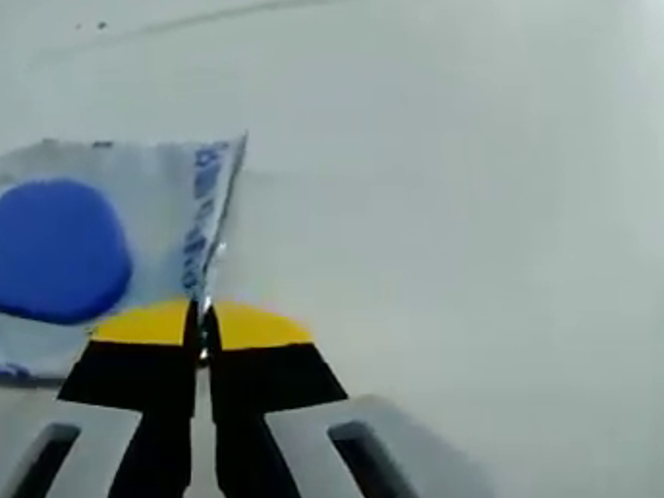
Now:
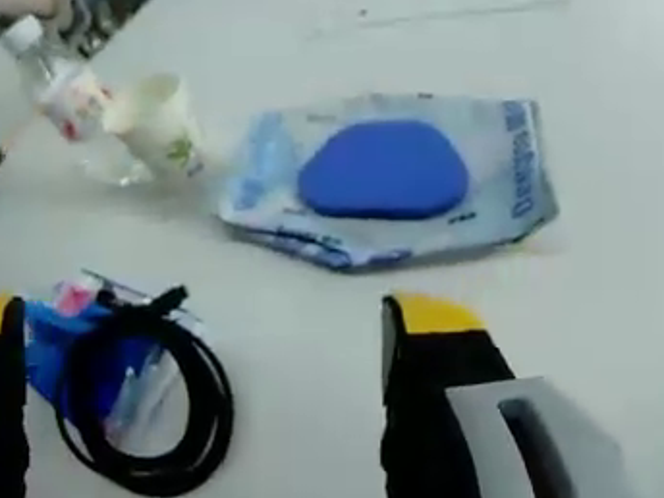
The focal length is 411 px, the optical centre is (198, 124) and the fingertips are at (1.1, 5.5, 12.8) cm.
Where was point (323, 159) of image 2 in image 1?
out of view
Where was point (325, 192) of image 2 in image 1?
out of view
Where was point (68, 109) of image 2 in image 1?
out of view
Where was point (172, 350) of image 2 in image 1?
out of view
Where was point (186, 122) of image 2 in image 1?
out of view
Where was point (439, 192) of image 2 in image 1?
[83, 288]
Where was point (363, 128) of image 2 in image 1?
[25, 192]
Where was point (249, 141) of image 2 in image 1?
out of view
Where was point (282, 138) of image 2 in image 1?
out of view
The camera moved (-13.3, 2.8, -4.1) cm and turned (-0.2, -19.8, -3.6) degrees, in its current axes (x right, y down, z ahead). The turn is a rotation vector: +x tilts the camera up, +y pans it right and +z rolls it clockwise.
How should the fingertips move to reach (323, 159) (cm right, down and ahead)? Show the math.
Same point in image 1: out of view, so can't triangulate
Depth ≈ 26.4 cm
Right of the camera ≈ 8.3 cm
Down from the camera ≈ 2.3 cm
From the fingertips = (right, down, depth) − fingertips = (8.3, 2.3, 26.4) − (1.1, 5.5, 12.8) = (7.2, -3.2, 13.6) cm
If I closed now, would that point be between the fingertips? no
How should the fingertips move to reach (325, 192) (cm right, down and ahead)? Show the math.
Same point in image 1: out of view, so can't triangulate
Depth ≈ 24.5 cm
Right of the camera ≈ 7.9 cm
Down from the camera ≈ 4.2 cm
From the fingertips = (right, down, depth) − fingertips = (7.9, 4.2, 24.5) − (1.1, 5.5, 12.8) = (6.8, -1.3, 11.7) cm
If I closed now, would that point be between the fingertips? no
